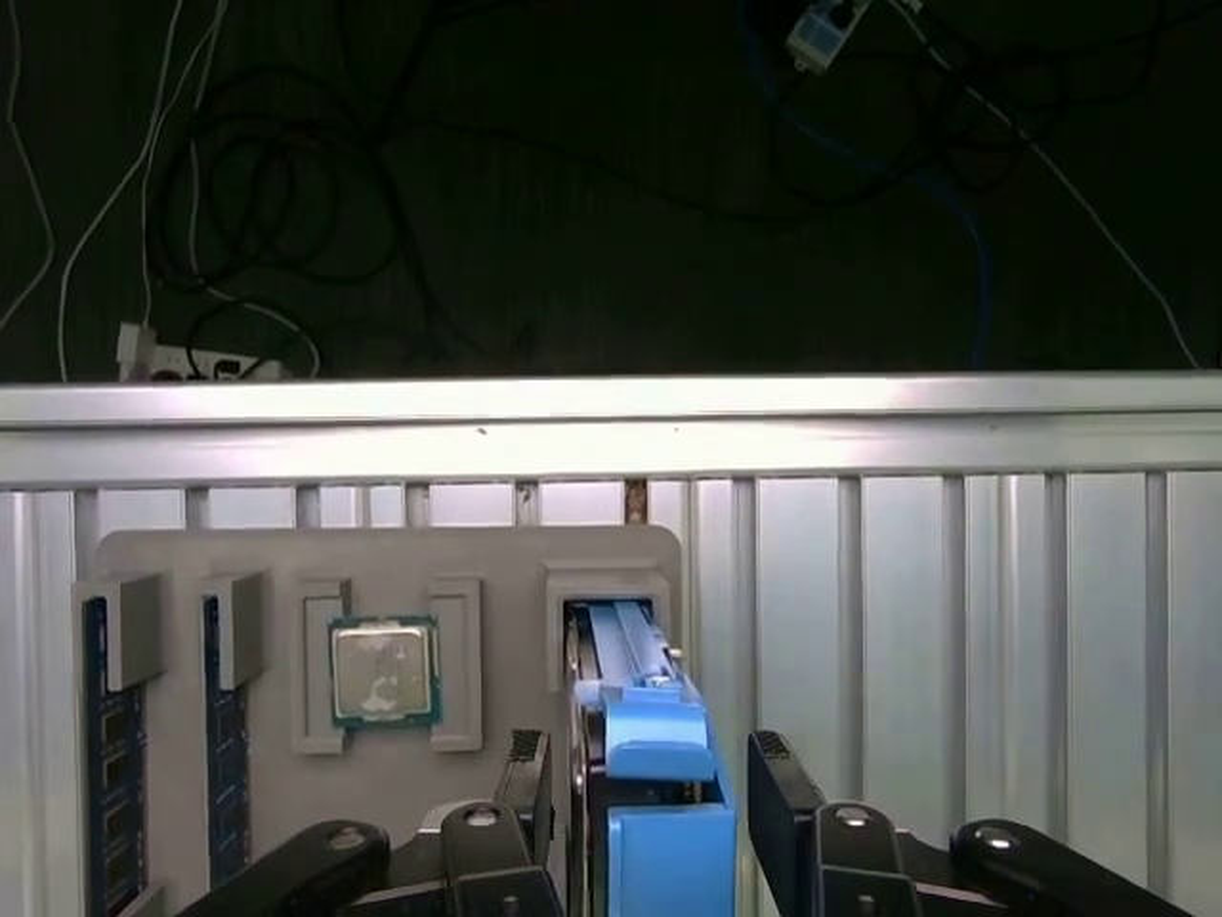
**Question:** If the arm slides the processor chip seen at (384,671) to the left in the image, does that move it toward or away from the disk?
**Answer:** away from

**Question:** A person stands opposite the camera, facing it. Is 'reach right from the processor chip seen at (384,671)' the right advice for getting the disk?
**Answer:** no

